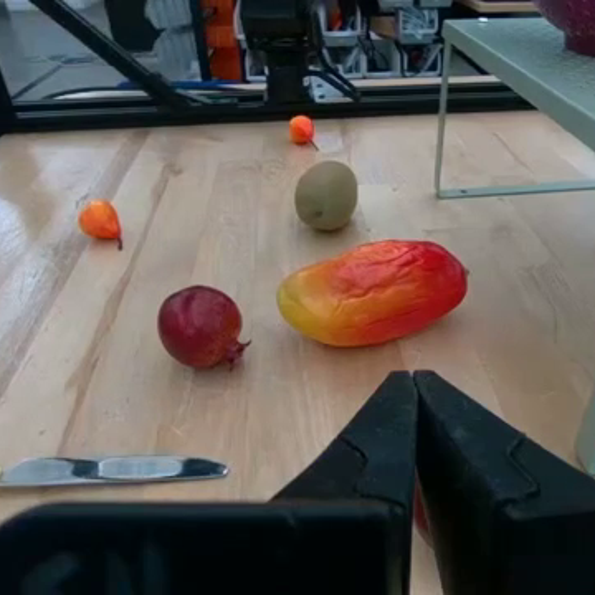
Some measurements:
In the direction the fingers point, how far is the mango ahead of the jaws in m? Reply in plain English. About 0.204 meters, forward only.
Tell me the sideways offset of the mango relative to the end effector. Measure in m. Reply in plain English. Just about 0.003 meters left.
